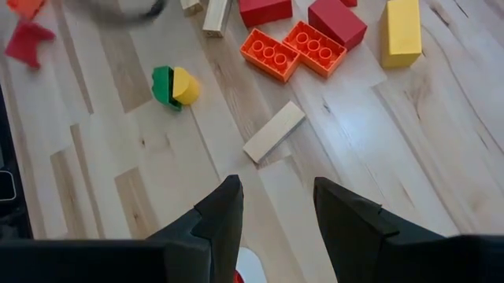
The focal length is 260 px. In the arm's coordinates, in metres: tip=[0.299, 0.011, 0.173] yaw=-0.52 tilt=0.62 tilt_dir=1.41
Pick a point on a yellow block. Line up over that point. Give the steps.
Yellow block: at (186, 86)
Going straight down, the gripper lands at: (306, 194)
Offset right in the image ≈ -0.131 m
Offset up in the image ≈ 0.124 m
Image right, in the arm's axes = (cos(yaw), sin(yaw)) = (cos(-0.52), sin(-0.52)) = (0.868, -0.497)
Image up, in the arm's axes = (-sin(yaw), cos(yaw)) = (0.497, 0.868)
Move = offset right × image right + offset up × image up = -0.131 × (0.868, -0.497) + 0.124 × (0.497, 0.868) = (-0.052, 0.173) m
Goal = tip + move = (0.299, 0.011) + (-0.052, 0.173) = (0.247, 0.184) m
Length of the move = √((-0.052)² + 0.173²) = 0.181 m
Lined up to begin with (within 0.02 m)? 0.181 ≥ 0.02, so no
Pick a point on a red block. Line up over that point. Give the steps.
Red block: at (263, 14)
Going straight down, the gripper lands at: (306, 194)
Offset right in the image ≈ -0.040 m
Offset up in the image ≈ 0.211 m
Image right, in the arm's axes = (cos(yaw), sin(yaw)) = (cos(-0.52), sin(-0.52)) = (0.868, -0.497)
Image up, in the arm's axes = (-sin(yaw), cos(yaw)) = (0.497, 0.868)
Move = offset right × image right + offset up × image up = -0.040 × (0.868, -0.497) + 0.211 × (0.497, 0.868) = (0.070, 0.203) m
Goal = tip + move = (0.299, 0.011) + (0.070, 0.203) = (0.369, 0.214) m
Length of the move = √(0.070² + 0.203²) = 0.215 m
Lined up to begin with (within 0.02 m)? 0.215 ≥ 0.02, so no
